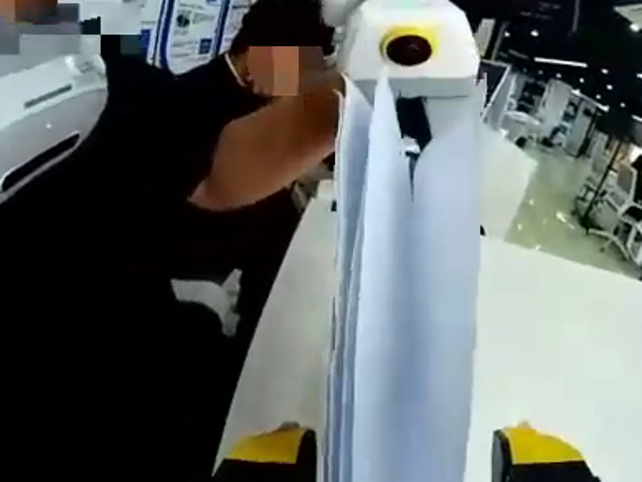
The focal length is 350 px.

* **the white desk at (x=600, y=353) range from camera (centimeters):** 42
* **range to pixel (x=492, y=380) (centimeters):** 37
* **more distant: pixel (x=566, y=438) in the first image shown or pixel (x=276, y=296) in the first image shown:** pixel (x=276, y=296) in the first image shown
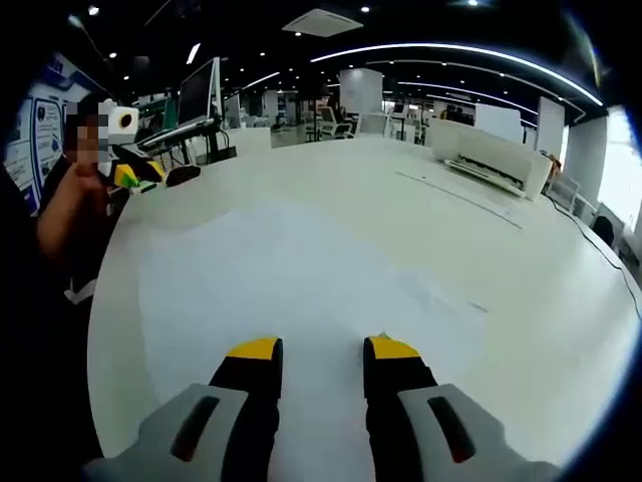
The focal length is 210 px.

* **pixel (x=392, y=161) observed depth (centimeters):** 53
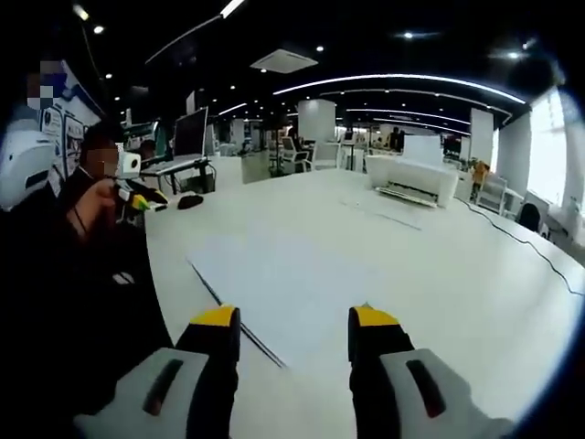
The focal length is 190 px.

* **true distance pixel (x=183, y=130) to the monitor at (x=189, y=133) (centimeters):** 9
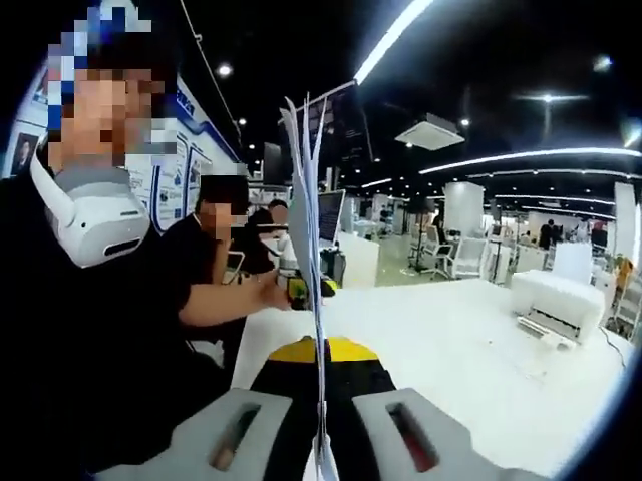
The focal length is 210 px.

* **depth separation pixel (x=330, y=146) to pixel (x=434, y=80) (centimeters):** 84
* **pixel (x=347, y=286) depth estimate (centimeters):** 233
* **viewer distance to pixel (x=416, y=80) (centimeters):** 182
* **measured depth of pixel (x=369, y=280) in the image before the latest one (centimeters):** 28
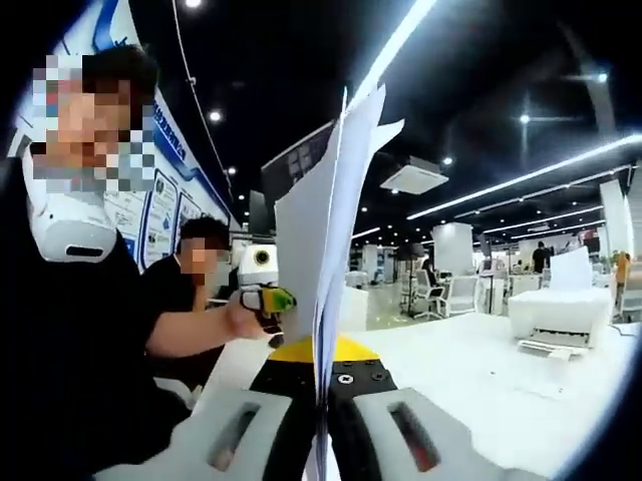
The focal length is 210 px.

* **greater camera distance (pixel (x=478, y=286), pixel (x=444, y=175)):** pixel (x=444, y=175)
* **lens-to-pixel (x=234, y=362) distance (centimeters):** 42
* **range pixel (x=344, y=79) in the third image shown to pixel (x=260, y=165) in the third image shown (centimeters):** 316
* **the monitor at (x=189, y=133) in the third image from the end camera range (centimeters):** 81
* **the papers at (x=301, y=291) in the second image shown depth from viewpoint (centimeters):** 16
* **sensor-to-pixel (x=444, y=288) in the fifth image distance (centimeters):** 307
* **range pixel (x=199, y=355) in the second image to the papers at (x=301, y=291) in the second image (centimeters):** 9
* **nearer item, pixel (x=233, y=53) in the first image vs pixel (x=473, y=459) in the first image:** pixel (x=473, y=459) in the first image
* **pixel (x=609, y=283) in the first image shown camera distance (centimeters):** 64
